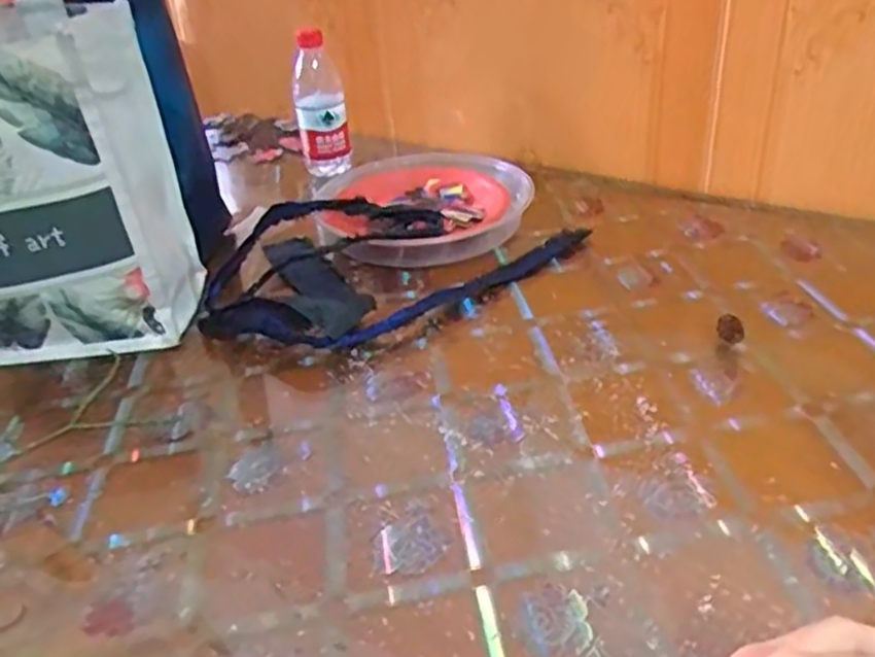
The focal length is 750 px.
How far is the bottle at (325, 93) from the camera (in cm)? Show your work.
Endpoints: (306, 27), (331, 176)
True size ≈ 18.9 cm
Apparent size = √((331 − 306)² + (176 − 27)²) = 151 px
Depth = focal length × true size / apparent size = 750 × 18.9 / 151 = 93.9 cm
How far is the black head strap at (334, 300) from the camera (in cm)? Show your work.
Endpoints: (232, 253), (568, 253)
True size ≈ 32.9 cm
Apparent size = 568 − 232 = 336 px
Depth = focal length × true size / apparent size = 750 × 32.9 / 336 = 73.4 cm
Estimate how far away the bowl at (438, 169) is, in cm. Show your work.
Endpoints: (315, 219), (534, 191)
True size ≈ 24.2 cm
Apparent size = √((534 − 315)² + (219 − 191)²) = 221 px
Depth = focal length × true size / apparent size = 750 × 24.2 / 221 = 82.1 cm
